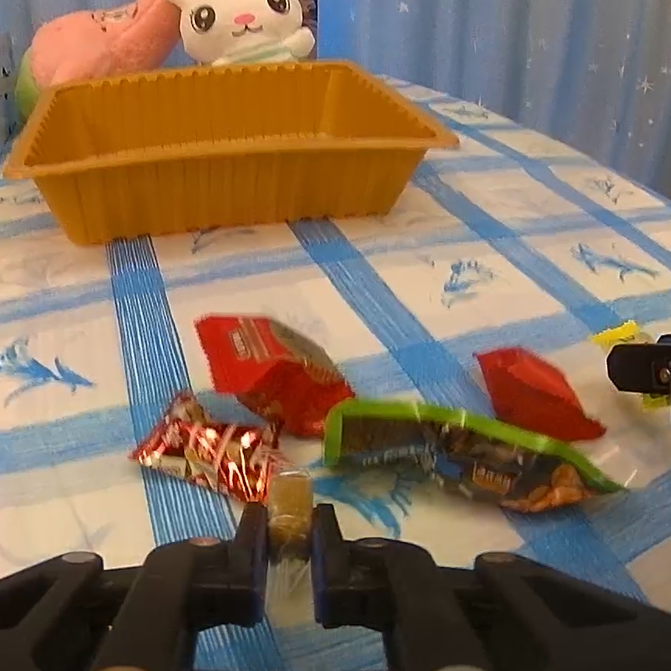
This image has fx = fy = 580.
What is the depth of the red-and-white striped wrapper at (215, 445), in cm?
20.5
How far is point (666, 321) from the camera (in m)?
0.288
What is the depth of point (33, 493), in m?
0.196
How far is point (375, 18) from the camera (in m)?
0.767
